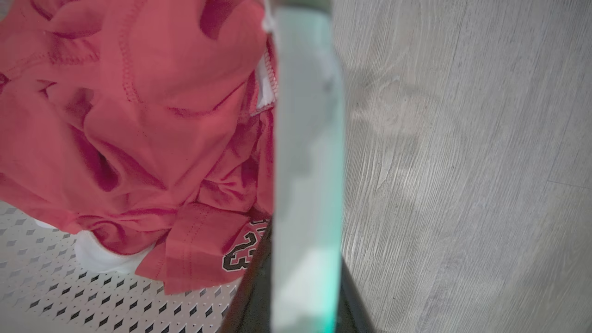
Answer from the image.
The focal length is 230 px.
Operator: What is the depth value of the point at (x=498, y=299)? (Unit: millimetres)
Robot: It's about 377 millimetres away.
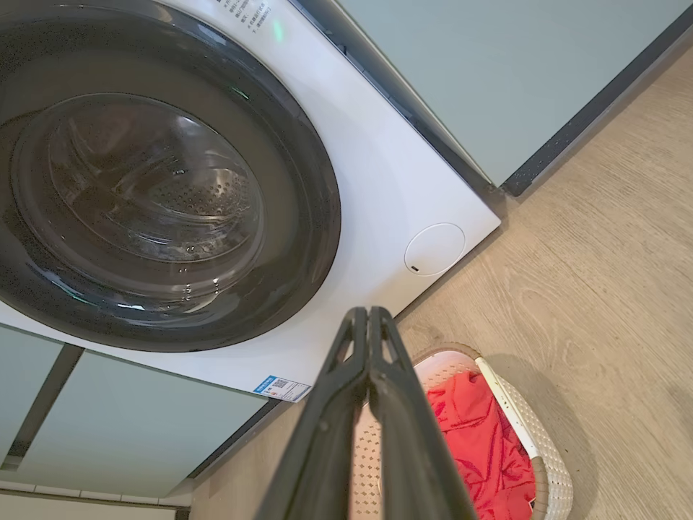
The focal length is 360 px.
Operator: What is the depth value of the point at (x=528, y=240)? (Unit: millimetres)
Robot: It's about 599 millimetres away.
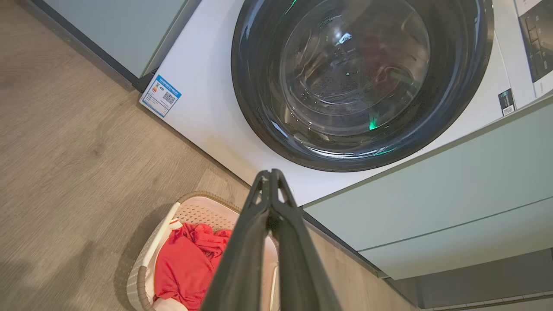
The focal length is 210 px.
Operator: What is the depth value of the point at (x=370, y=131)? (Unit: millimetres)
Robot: It's about 516 millimetres away.
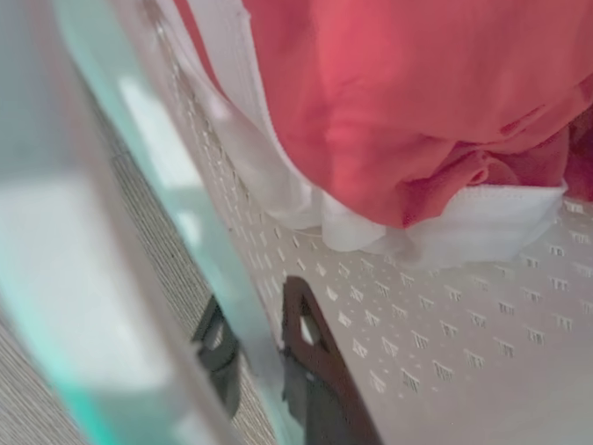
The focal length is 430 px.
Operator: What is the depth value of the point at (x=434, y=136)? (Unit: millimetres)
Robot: It's about 141 millimetres away.
